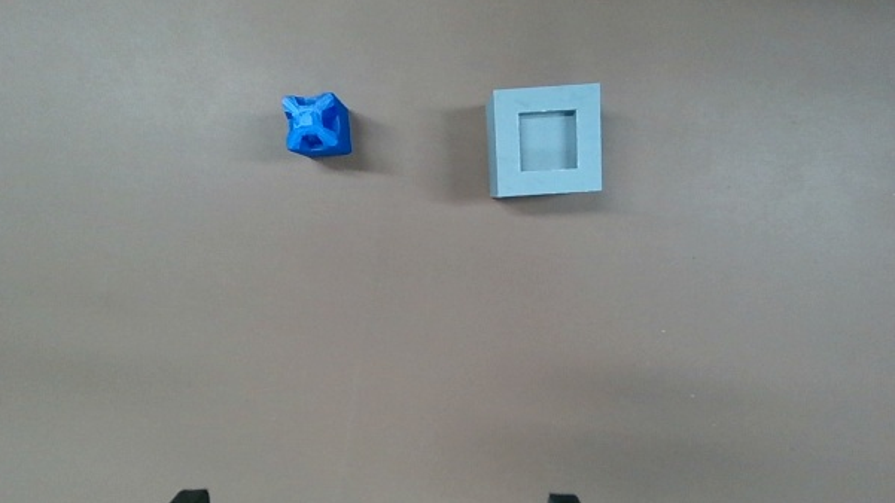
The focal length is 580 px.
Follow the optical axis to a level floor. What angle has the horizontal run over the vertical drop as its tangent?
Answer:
5°
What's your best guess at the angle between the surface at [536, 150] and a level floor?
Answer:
3°
